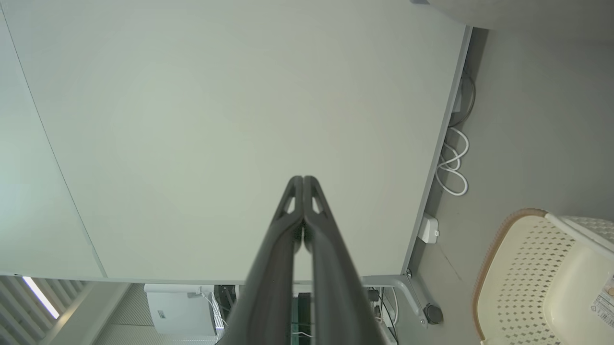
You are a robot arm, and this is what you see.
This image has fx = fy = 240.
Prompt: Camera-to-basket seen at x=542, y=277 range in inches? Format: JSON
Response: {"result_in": 16.1}

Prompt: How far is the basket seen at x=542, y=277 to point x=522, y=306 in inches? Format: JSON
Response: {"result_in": 2.8}

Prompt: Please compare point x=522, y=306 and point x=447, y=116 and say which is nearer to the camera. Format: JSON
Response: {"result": "point x=522, y=306"}

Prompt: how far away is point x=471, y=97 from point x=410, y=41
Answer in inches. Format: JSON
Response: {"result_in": 10.0}

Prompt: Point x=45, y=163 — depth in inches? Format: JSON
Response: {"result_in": 26.6}

